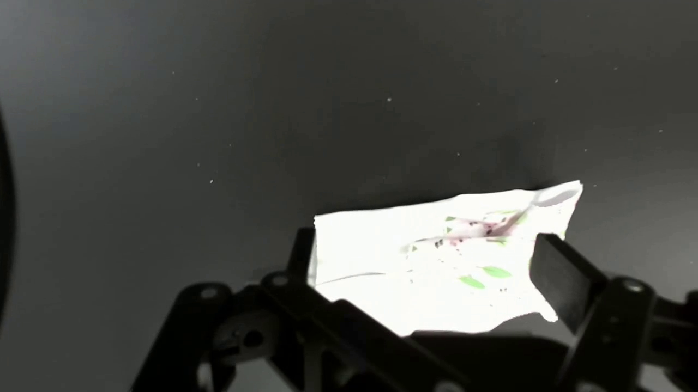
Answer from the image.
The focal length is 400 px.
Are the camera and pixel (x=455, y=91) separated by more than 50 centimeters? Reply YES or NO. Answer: NO.
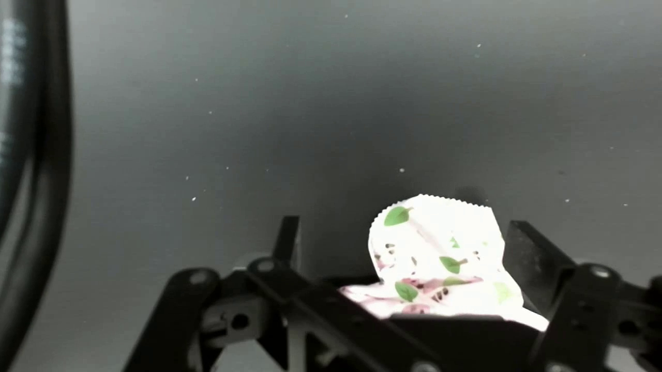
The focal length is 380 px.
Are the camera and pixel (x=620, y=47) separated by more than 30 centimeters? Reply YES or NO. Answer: NO.
